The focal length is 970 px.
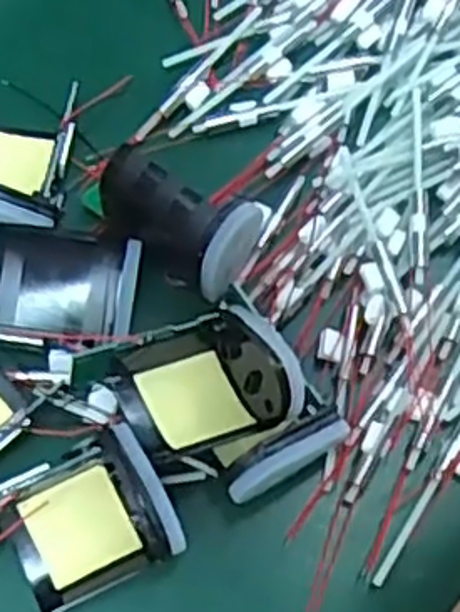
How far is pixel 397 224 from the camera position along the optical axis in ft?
0.95

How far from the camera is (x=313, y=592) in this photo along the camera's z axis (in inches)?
10.03

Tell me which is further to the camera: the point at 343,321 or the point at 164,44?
the point at 164,44

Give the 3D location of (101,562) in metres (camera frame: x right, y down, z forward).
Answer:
(-0.034, 0.068, 0.251)

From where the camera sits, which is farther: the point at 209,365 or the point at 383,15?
the point at 383,15

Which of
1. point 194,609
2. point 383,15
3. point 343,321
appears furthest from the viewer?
point 383,15

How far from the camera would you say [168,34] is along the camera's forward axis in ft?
1.06

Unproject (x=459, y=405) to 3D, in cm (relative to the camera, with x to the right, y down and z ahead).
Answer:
(6.2, 2.7, 27.2)

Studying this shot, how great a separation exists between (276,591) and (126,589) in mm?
40

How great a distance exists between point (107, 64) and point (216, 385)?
0.398 feet

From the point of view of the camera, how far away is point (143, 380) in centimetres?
25.9

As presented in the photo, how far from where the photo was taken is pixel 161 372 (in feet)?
0.86

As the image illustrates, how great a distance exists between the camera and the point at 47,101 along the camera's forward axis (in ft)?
1.03

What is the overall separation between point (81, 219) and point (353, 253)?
0.08m

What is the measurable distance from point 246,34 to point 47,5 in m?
0.07

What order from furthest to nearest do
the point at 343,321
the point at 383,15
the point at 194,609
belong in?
the point at 383,15 > the point at 343,321 > the point at 194,609

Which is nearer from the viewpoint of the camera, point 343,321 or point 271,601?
point 271,601

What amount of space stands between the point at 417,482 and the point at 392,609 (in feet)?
0.11

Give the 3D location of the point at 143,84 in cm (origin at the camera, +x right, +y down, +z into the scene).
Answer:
(-2.8, -7.1, 31.7)

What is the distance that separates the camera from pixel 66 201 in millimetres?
297

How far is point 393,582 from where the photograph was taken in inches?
10.04

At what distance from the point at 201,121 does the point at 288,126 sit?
0.03 metres

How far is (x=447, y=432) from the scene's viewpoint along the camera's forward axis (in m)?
0.27
